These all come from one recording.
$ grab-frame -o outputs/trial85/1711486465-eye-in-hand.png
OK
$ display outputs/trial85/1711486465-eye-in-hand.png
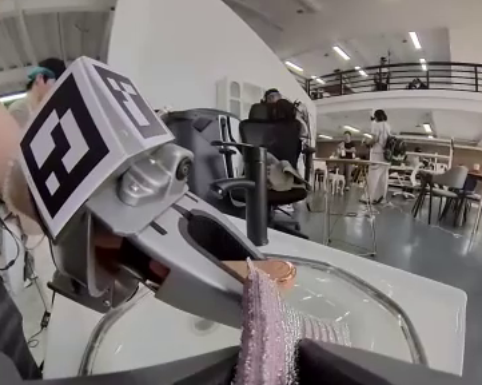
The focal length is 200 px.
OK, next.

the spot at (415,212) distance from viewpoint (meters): 2.1
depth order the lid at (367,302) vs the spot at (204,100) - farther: spot at (204,100)
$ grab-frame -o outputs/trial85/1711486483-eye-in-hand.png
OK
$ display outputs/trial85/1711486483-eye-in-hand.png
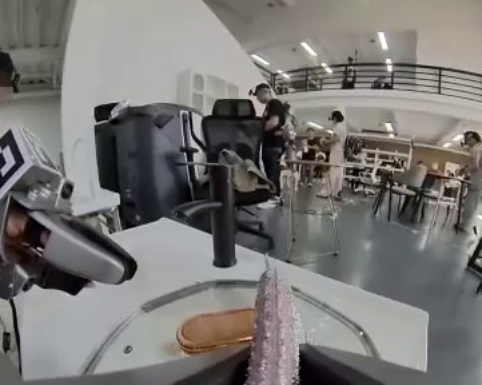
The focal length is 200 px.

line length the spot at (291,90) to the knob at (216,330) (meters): 6.2
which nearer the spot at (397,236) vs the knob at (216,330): knob at (216,330)
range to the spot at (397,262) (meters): 1.2
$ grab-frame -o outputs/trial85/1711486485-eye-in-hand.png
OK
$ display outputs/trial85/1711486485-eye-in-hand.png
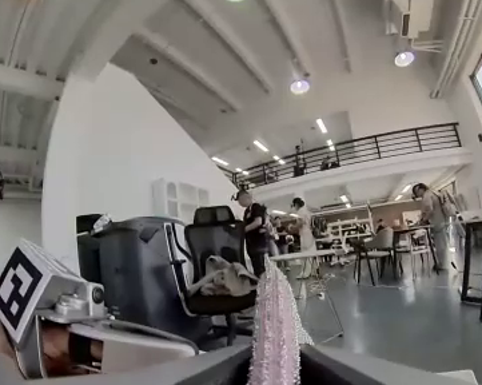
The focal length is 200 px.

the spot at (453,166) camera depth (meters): 3.6
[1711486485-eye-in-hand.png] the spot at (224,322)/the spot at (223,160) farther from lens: spot at (223,160)
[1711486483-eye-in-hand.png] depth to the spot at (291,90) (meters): 5.4
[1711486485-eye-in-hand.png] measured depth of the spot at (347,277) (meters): 2.8
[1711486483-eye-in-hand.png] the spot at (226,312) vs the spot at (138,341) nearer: spot at (226,312)
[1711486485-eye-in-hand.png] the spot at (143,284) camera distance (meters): 1.2
